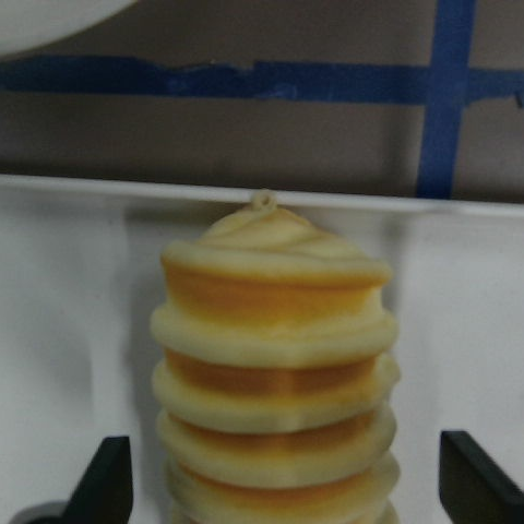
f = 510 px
**how much left or right till im lined up with the plate at [27, 278]
[centimetres] Use signs: + is left.**
7.9

**The plate at [27, 278]: how far above or below the gripper axis, as the wrist camera sees it, in centimetres? Use signs: + is up.**
5.2

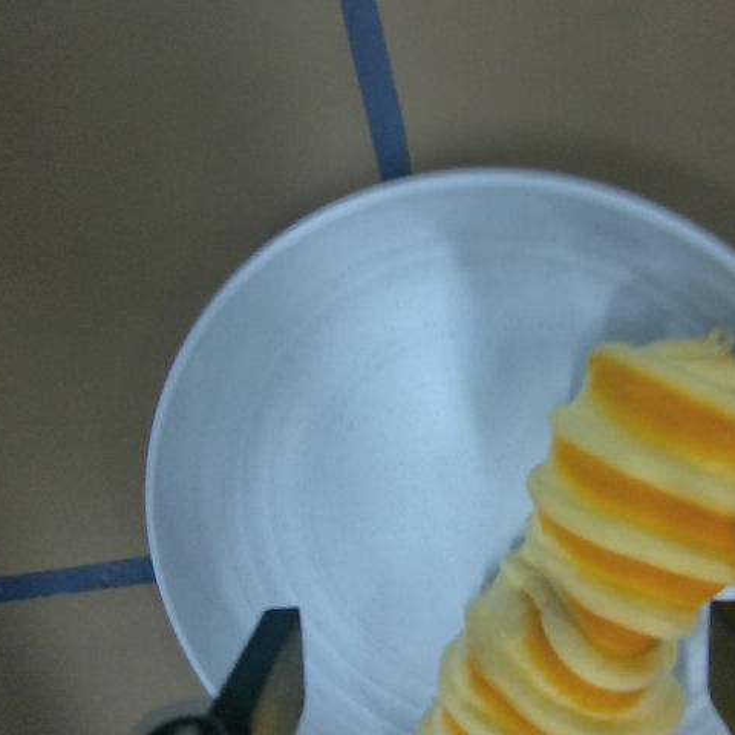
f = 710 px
**how much left or right till im lined up with the plate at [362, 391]
[centimetres] Positive means left.**
3.8

**The plate: how far above or below the gripper axis, as the wrist camera sees it, in centimetres? Use signs: + is up.**
4.4

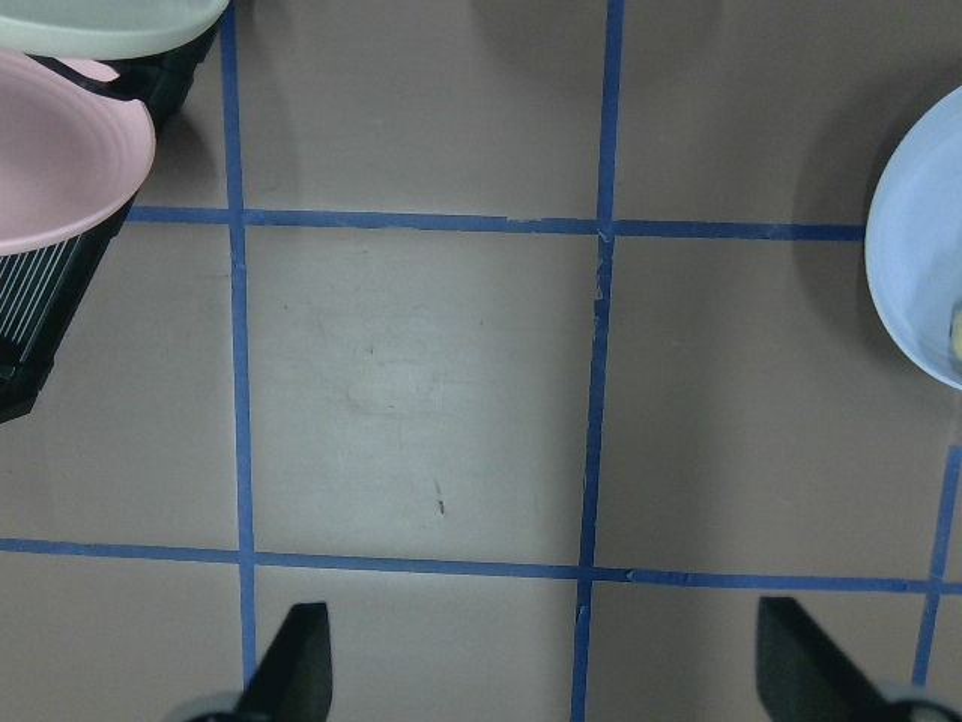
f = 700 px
**how much left or right till im lined up with the plate at [75, 146]
[centimetres] Positive means left.**
25.6

**The plate at [75, 146]: how far above or below the gripper axis, as the wrist camera sees it, in centimetres? Count up as positive.**
15.6

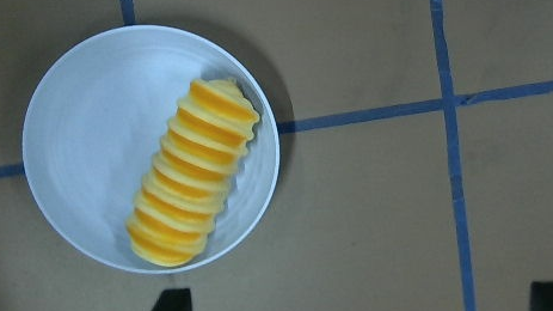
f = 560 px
**how much left or right till im lined up with the plate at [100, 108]
[centimetres] Count left as positive.**
19.2

**The plate: how far above or below the gripper axis, as the wrist camera sees it, in centimetres? Count up as positive.**
1.5

